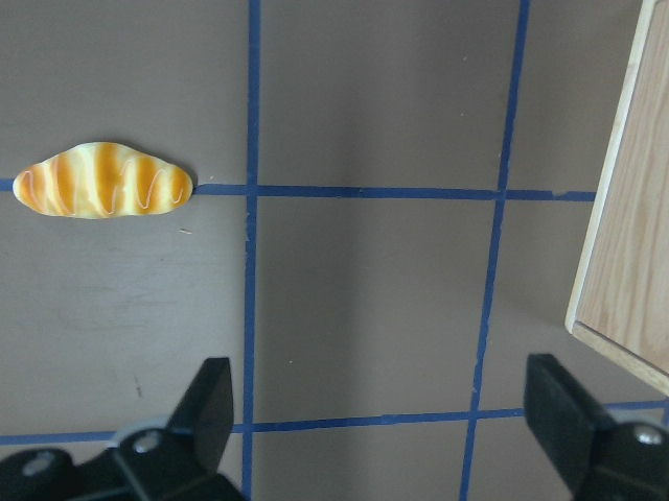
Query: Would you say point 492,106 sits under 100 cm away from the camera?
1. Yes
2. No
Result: 1.
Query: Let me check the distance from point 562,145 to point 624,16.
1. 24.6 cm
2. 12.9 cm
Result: 2.
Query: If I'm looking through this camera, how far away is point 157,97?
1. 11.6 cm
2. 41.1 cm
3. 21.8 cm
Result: 2.
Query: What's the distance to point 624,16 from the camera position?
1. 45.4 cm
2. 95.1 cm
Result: 1.
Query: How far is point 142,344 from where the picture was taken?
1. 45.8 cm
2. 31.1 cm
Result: 1.
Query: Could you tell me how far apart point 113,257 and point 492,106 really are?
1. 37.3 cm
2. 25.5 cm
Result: 1.
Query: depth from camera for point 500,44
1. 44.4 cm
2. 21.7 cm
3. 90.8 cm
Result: 1.
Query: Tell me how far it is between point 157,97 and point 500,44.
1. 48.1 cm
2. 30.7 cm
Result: 2.
